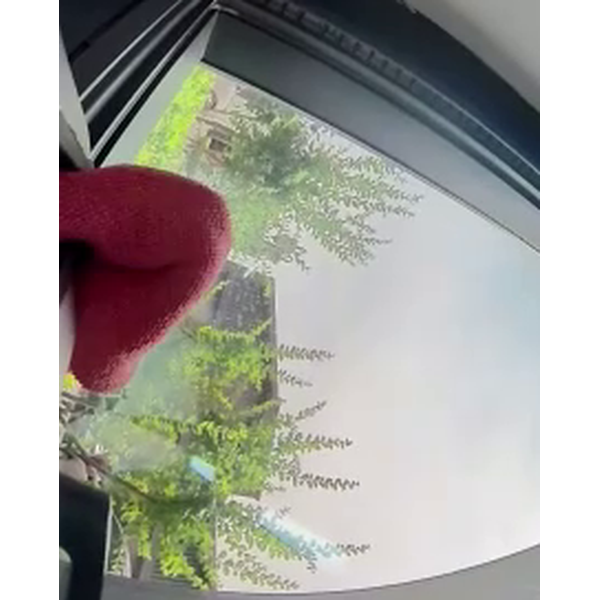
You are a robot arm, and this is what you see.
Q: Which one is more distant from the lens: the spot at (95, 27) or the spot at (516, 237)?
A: The spot at (516, 237), by depth.
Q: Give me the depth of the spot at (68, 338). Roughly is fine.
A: About 3 inches from the camera.
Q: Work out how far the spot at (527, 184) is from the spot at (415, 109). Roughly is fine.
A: The distance is about 7 inches.
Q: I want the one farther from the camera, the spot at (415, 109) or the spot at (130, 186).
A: The spot at (415, 109) is further.
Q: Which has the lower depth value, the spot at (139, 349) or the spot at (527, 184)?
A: The spot at (139, 349) is the nearer one.
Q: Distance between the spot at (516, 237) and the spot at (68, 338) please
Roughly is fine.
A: The distance is about 20 inches.
